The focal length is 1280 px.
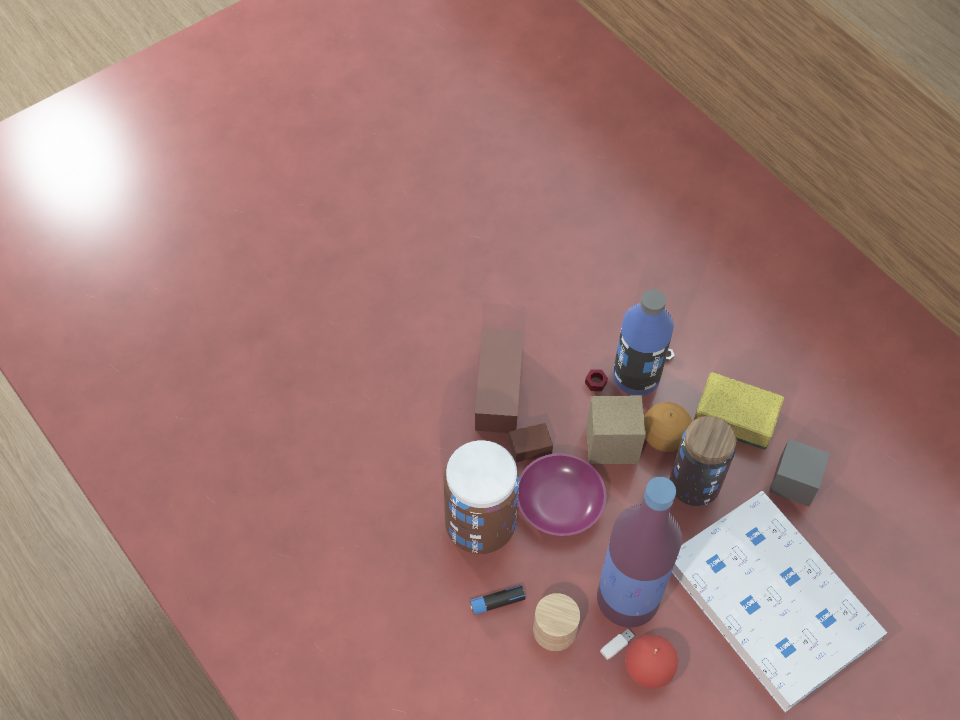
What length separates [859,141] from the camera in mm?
1690

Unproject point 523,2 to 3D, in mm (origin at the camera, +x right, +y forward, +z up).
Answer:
(70, 2063, 578)

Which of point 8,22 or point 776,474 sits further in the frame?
point 8,22

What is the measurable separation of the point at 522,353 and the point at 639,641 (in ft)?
1.434

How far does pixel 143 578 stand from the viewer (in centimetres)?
154.8

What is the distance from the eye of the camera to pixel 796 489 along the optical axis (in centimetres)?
158.3

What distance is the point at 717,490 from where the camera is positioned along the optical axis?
157.7cm

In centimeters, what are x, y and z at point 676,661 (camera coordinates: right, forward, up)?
(22.4, 145.7, -34.4)

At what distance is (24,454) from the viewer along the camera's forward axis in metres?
2.421

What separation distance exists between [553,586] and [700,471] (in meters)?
0.226

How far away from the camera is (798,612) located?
1504 millimetres

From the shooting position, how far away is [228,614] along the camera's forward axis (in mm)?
1525

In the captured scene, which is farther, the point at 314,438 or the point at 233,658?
the point at 314,438

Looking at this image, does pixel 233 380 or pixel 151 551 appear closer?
pixel 151 551

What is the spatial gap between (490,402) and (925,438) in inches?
22.39

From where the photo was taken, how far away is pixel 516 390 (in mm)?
1635

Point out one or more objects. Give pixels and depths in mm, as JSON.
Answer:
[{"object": "sponge", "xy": [741, 408], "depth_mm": 1635}, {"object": "block", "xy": [799, 472], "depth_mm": 1572}]

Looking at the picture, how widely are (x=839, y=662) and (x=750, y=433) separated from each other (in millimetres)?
306
